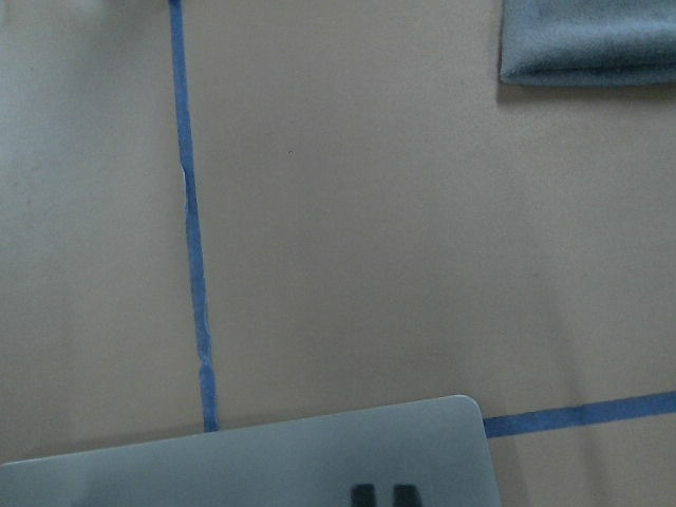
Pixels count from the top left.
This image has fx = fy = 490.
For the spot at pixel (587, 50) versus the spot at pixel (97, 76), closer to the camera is the spot at pixel (587, 50).
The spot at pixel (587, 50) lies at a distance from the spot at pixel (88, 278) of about 345 millimeters.
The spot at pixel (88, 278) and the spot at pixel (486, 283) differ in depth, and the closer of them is the spot at pixel (486, 283).
